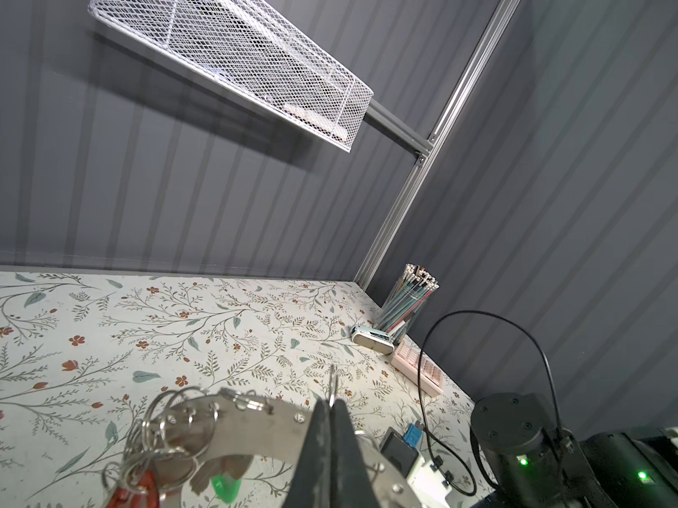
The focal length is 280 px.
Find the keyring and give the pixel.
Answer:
(173,429)

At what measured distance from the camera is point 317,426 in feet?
0.260

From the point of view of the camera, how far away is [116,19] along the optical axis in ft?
0.958

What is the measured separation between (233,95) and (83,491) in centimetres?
53.5

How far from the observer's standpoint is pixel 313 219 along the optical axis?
2.485 feet

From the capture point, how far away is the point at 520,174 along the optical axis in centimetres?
71.2

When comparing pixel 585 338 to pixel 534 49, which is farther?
pixel 534 49

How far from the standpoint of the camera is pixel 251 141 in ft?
1.840

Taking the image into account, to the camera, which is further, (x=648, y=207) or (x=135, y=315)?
(x=648, y=207)

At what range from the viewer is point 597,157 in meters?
0.617

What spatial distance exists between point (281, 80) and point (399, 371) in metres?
0.587

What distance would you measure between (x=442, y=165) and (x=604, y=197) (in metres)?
0.369

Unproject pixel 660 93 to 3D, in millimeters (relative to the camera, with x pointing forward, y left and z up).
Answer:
(562, -606, 284)

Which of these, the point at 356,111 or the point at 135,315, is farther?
the point at 356,111

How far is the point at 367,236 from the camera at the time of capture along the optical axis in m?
0.932

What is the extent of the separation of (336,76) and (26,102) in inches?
17.15

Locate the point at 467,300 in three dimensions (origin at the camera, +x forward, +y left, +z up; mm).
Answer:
(772, -340, -116)

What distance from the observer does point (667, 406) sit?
1.725ft
